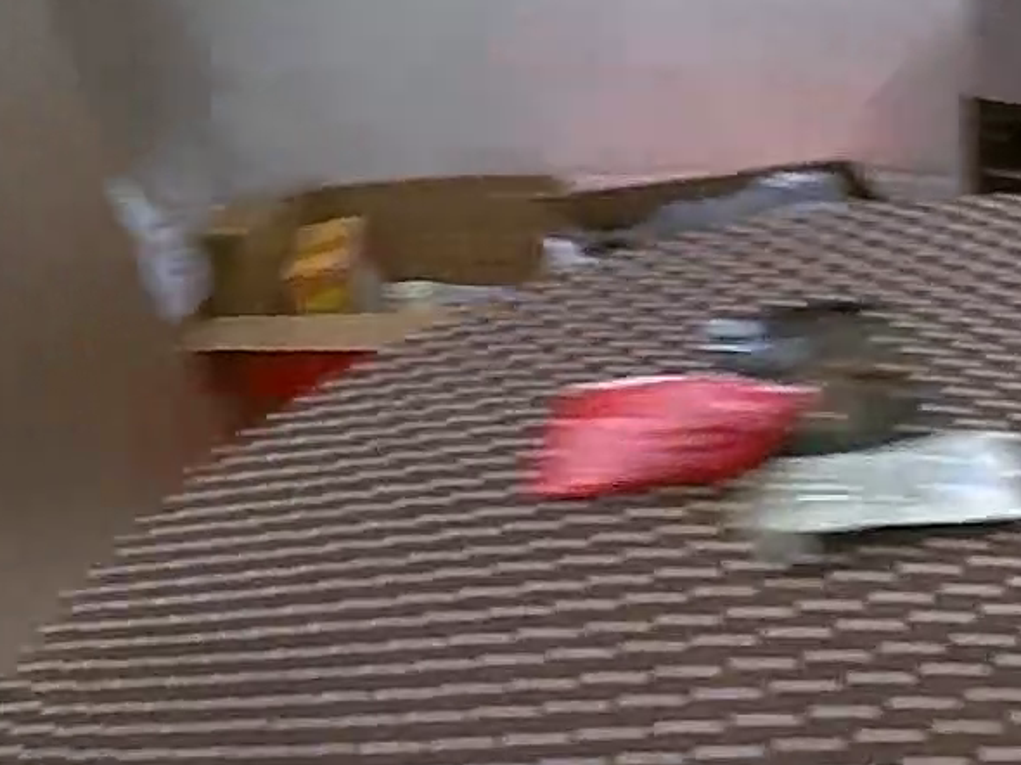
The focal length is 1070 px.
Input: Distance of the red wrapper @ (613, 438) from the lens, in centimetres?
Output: 29 centimetres or so.
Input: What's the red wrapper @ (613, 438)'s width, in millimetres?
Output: 31 millimetres wide.
